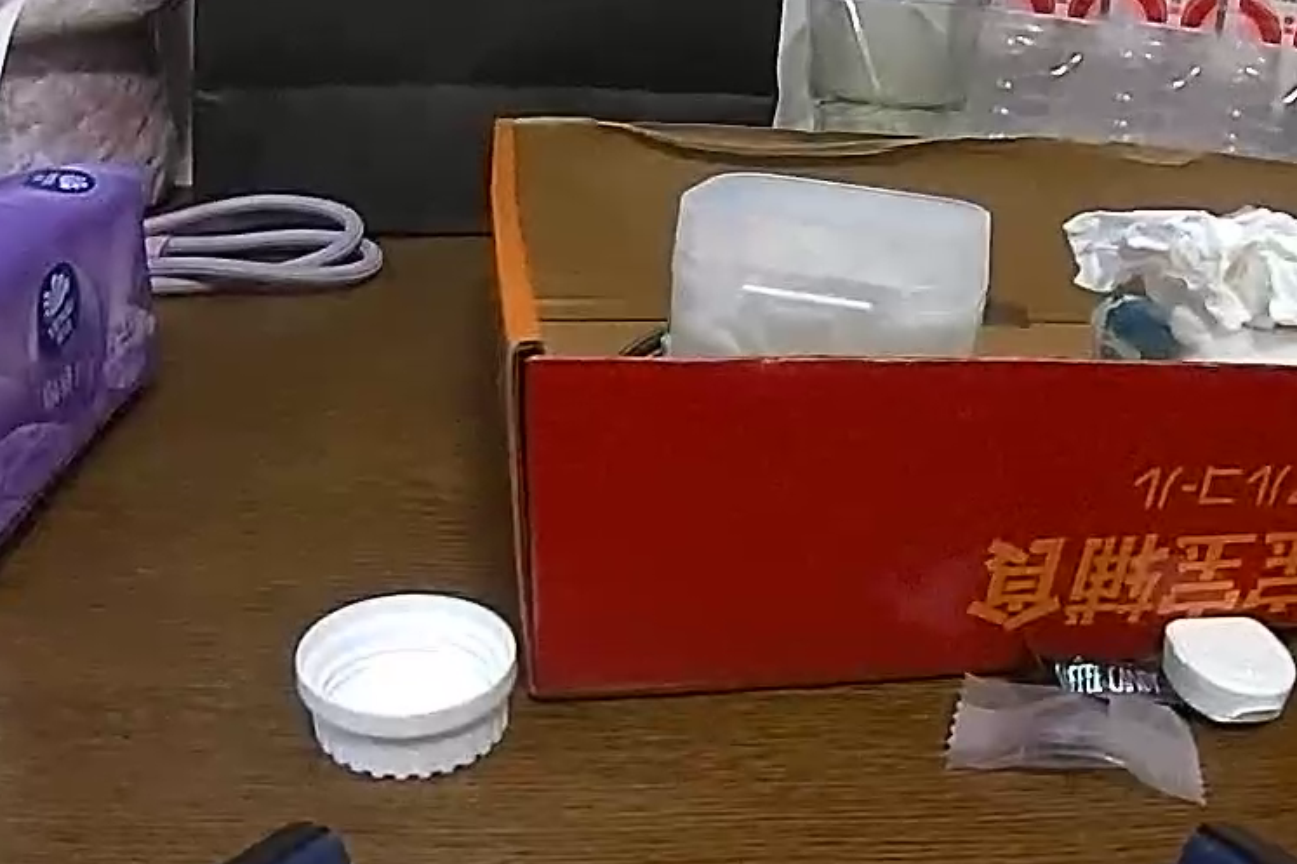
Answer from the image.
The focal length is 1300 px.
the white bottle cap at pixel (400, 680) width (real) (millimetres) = 39
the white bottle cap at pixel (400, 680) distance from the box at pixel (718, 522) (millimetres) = 65
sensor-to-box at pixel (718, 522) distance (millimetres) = 240
